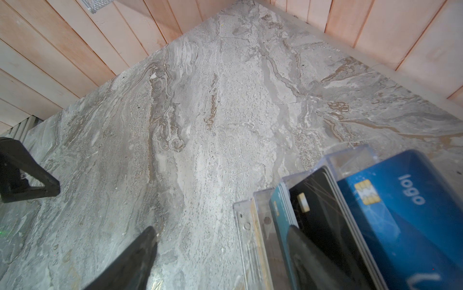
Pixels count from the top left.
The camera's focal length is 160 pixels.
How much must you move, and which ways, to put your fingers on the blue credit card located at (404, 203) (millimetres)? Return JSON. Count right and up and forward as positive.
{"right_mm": 82, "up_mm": 33, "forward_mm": -10}
